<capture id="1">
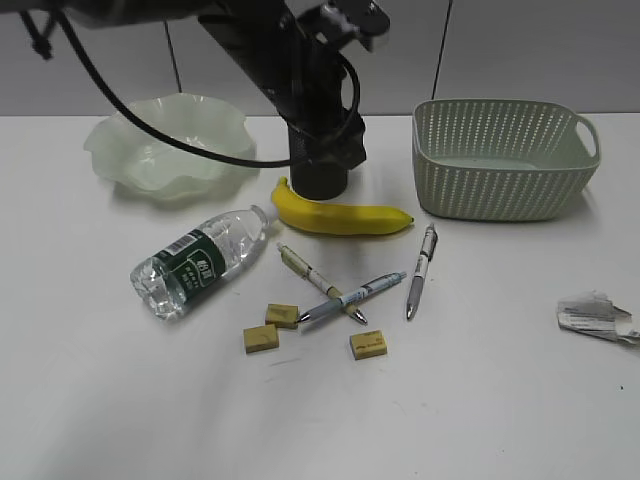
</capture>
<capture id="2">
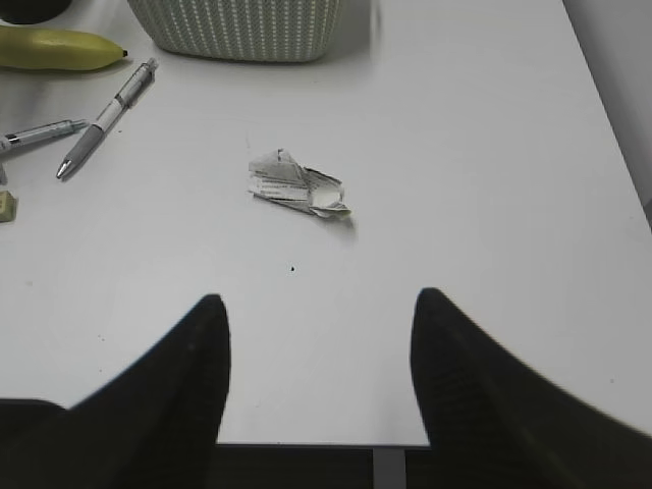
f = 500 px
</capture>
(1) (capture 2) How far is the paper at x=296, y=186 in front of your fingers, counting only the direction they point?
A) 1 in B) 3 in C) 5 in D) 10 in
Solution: D) 10 in
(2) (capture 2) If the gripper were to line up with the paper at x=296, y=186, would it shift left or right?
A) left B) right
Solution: A) left
